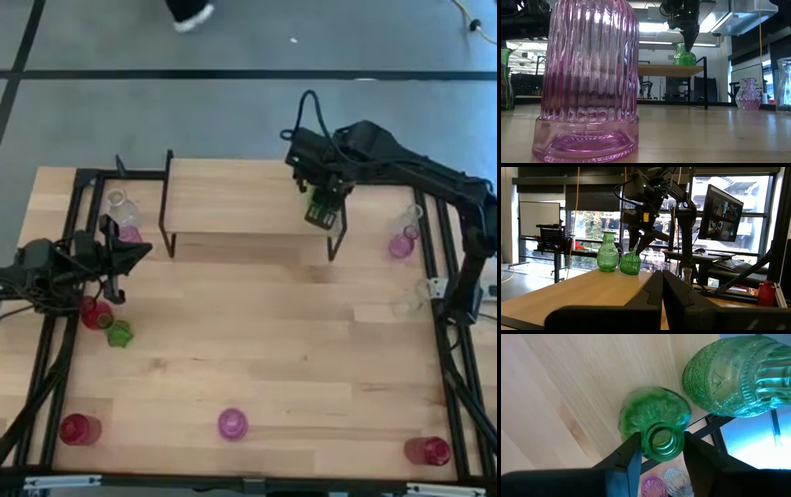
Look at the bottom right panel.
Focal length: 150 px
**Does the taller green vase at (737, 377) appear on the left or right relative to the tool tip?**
Right.

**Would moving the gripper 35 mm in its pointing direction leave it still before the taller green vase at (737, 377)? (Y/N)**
N.

